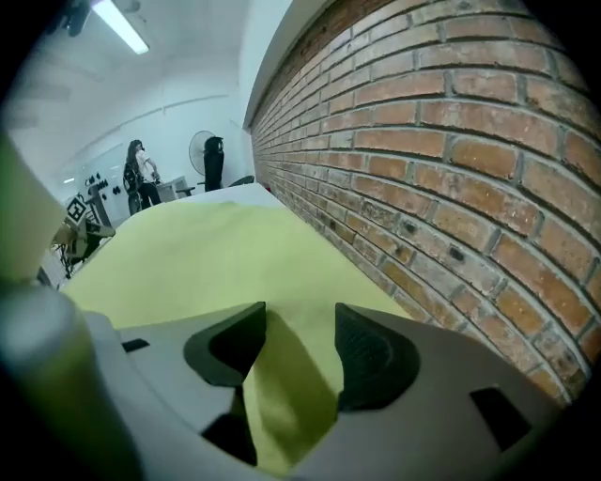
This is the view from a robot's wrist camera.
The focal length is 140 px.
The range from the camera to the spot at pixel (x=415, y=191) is 24.0 cm.
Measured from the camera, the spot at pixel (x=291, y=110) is 63.5 cm away.
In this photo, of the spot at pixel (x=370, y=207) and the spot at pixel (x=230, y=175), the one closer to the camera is the spot at pixel (x=370, y=207).
